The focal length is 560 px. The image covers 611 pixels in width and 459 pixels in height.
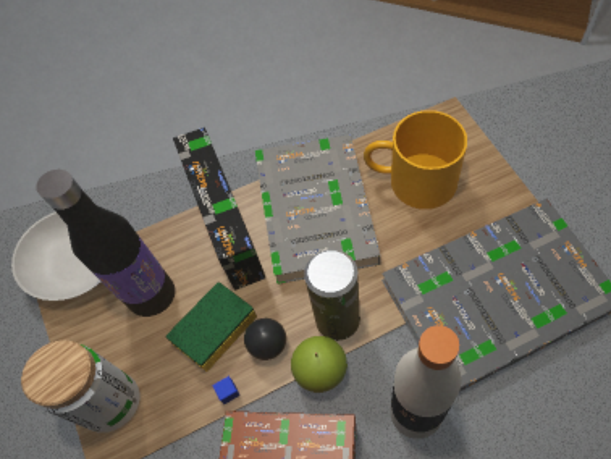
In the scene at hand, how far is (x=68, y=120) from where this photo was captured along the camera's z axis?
189.4cm

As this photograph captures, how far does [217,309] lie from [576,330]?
0.421m

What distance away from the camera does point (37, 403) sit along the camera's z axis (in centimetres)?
52.6

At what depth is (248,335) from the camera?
623mm

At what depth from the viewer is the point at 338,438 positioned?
1.742 feet

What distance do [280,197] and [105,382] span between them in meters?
0.303

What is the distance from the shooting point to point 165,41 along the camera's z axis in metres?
2.041

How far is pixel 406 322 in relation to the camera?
65.2 centimetres

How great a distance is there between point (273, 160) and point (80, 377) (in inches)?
14.33

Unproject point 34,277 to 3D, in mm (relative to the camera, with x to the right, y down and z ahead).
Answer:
(-326, 60, 724)

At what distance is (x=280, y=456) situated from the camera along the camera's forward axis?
1.736 feet

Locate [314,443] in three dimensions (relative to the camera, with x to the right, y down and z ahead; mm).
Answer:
(9, 208, 531)

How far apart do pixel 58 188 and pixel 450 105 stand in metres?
0.541

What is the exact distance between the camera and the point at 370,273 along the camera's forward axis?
2.268ft

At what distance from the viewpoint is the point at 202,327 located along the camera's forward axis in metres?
0.648

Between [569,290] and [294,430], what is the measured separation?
1.181ft

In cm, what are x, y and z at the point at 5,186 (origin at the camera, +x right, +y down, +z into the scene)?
(-87.1, -12.0, 178.2)
